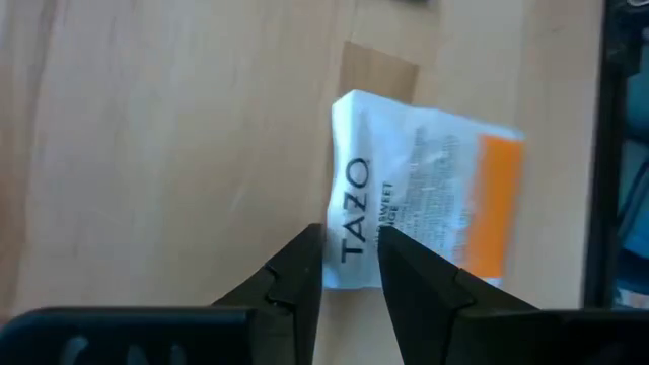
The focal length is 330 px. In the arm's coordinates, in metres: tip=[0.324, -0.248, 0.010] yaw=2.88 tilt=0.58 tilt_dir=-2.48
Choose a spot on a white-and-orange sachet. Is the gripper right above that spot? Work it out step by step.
White-and-orange sachet: pixel (426, 198)
Spot straight below the gripper: (357, 242)
Error right in the image ~ 0.024 m
Error up in the image ~ 0.015 m
Image right, in the arm's axes = (cos(yaw), sin(yaw)) = (cos(2.88), sin(2.88)) = (-0.966, 0.259)
Image up, in the arm's axes = (-sin(yaw), cos(yaw)) = (-0.259, -0.966)
Move = error right * image right + error up * image up = 0.024 * (-0.966, 0.259) + 0.015 * (-0.259, -0.966) = (-0.027, -0.008) m
Goal = tip + move = (0.324, -0.248) + (-0.027, -0.008) = (0.297, -0.256) m
Distance to move = sqrt((-0.027)**2 + (-0.008)**2) = 0.028 m
Lined up (within 0.02 m)? 0.028 >= 0.02, so no
